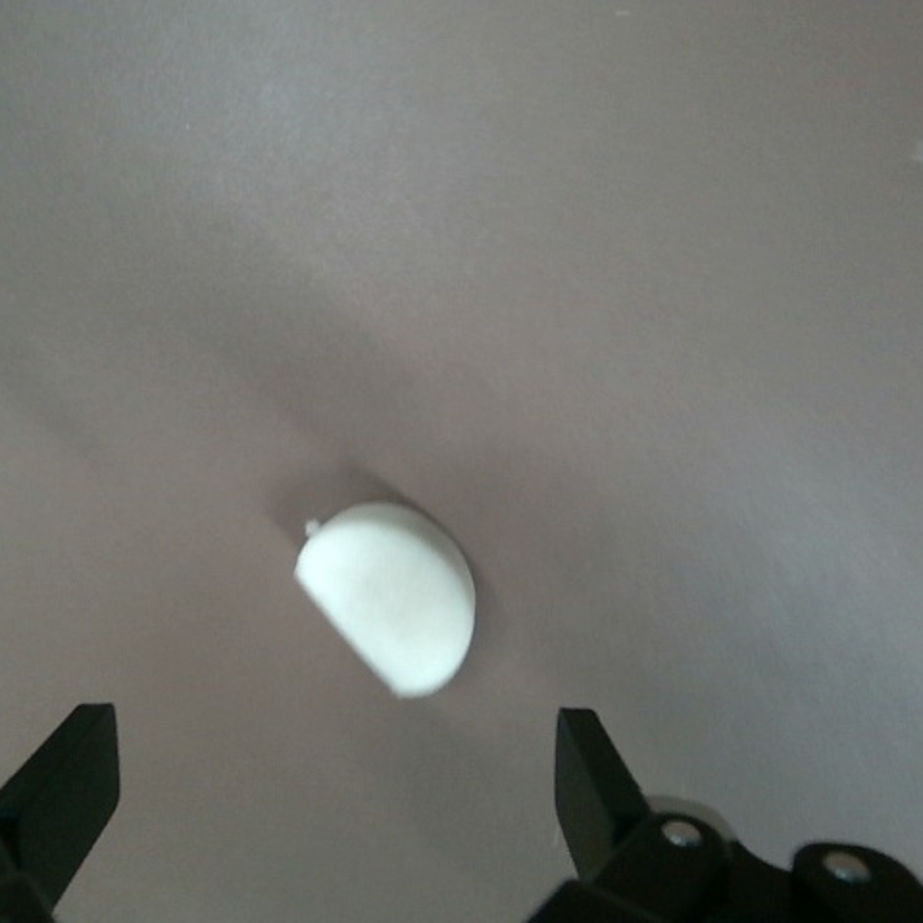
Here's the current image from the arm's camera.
From the end effector fingertips to the bun @ (x=387, y=598) it is 3.1 in.
